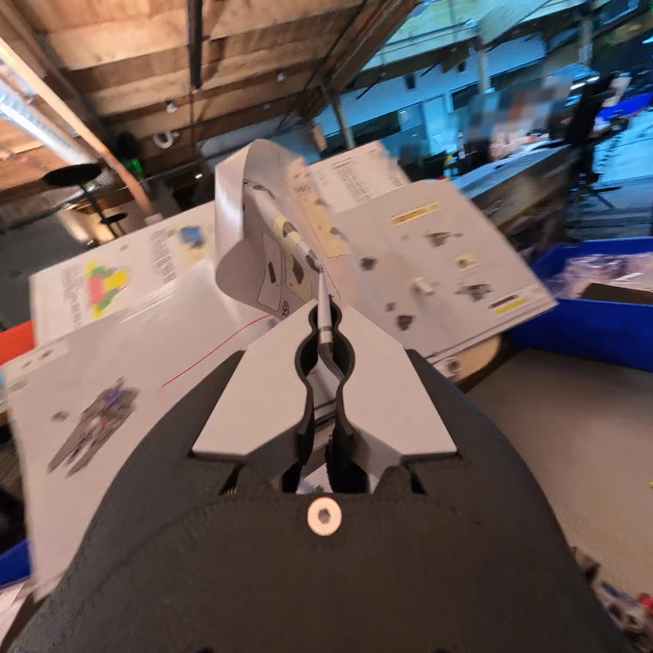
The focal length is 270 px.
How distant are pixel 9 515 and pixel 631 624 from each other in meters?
2.672

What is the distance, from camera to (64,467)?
223 millimetres

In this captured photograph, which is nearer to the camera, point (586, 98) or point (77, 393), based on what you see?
point (77, 393)

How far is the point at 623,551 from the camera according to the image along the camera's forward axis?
226 millimetres

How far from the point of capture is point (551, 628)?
0.124ft

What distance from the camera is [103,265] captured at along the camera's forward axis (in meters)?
0.303

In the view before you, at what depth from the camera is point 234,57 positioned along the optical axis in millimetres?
4345

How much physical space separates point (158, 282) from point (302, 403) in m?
0.283

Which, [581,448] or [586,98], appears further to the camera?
[586,98]

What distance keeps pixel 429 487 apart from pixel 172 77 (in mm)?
6088

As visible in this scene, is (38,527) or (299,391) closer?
(299,391)

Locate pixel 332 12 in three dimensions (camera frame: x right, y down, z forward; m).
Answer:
(0.090, -4.750, 4.143)

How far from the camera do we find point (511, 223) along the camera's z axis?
0.424 metres

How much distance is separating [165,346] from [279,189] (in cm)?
17.6

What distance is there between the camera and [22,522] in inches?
64.74

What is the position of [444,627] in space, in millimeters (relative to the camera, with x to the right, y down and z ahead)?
(16, 42, 38)

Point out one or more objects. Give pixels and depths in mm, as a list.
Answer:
- blue bin (600, 318): 350 mm
- open instruction booklet (441, 247): 292 mm

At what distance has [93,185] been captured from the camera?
458.0 cm
